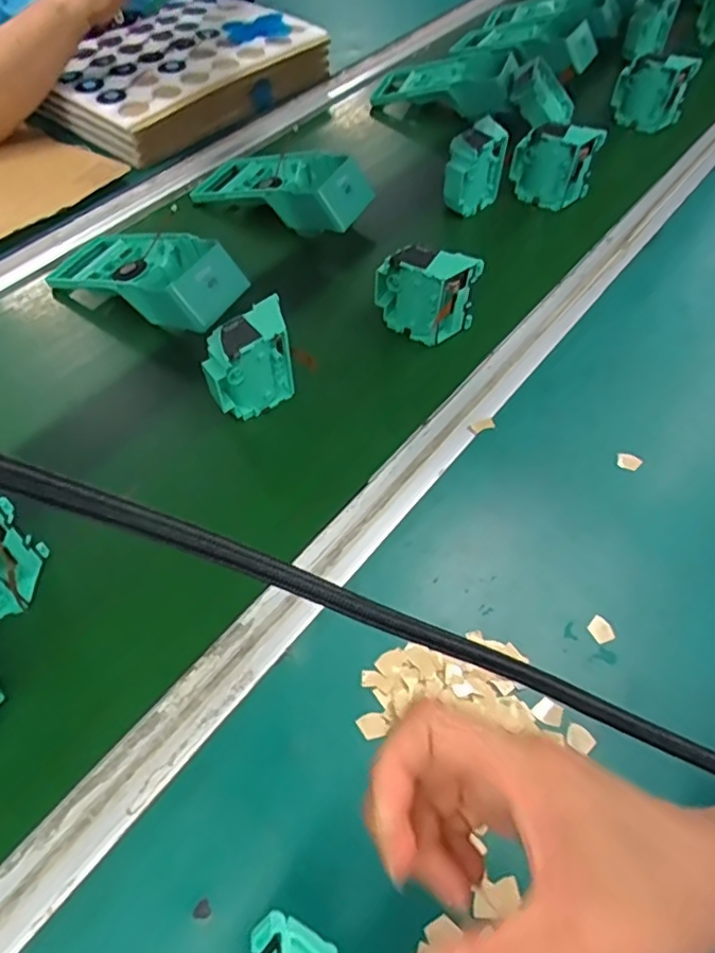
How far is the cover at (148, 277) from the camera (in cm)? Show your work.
Opposite edges: (46, 277), (249, 285)
True size ~ 18.7 cm
Apparent size = sqrt((249 - 46)**2 + (285 - 277)**2) = 203 px
Focal length ~ 630 px
Depth = focal length * true size / apparent size = 630 * 18.7 / 203 = 58.0 cm
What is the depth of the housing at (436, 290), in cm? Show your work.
Opposite edges: (375, 274), (482, 274)
True size ~ 9.3 cm
Apparent size = 482 - 375 = 107 px
Depth = focal length * true size / apparent size = 630 * 9.3 / 107 = 54.8 cm
